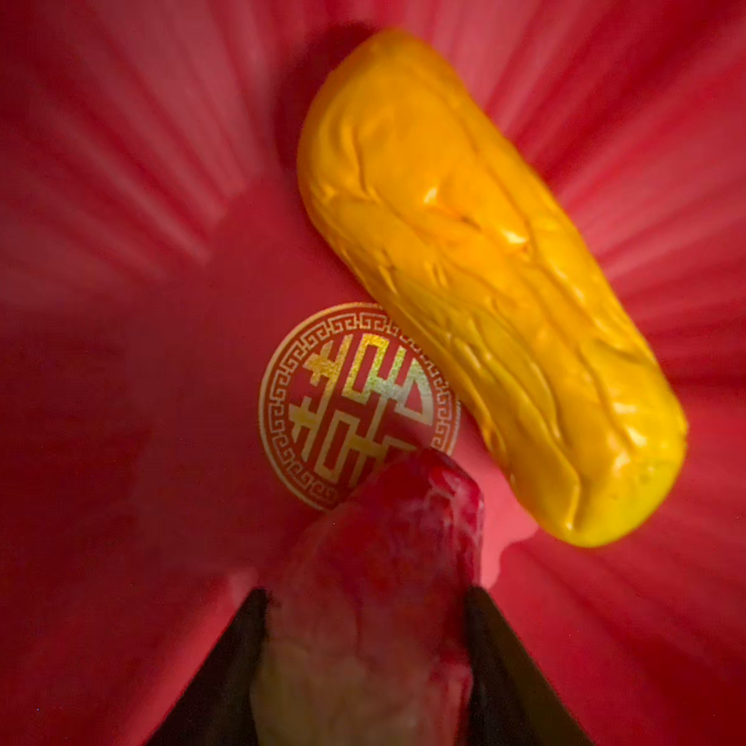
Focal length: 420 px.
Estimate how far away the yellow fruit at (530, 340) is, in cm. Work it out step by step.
Actual size ~ 11.1 cm
Edges: (331, 72), (655, 508)
Apparent size = sqrt((655 - 331)**2 + (508 - 72)**2) = 543 px
Depth = focal length * actual size / apparent size = 420 * 11.1 / 543 = 8.6 cm
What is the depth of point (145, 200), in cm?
10.5
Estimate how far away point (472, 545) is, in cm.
9.7
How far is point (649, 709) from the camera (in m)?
0.109
